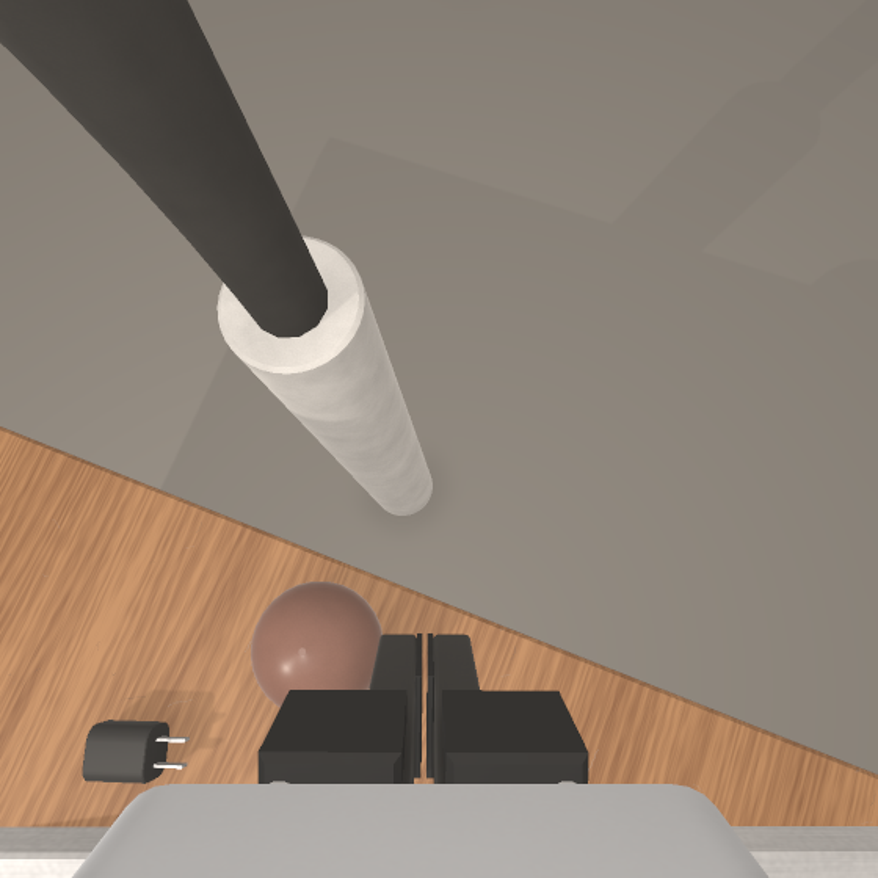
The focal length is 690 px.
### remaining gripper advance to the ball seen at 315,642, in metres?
0.171 m from the fingertips.

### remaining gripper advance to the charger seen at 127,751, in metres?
0.200 m from the fingertips.

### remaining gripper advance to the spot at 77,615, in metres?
0.248 m from the fingertips.

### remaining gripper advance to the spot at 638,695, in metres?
0.215 m from the fingertips.

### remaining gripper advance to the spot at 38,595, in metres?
0.252 m from the fingertips.

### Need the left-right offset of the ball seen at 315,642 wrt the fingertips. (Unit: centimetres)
Roughly 5.1 cm to the left for the ball seen at 315,642.

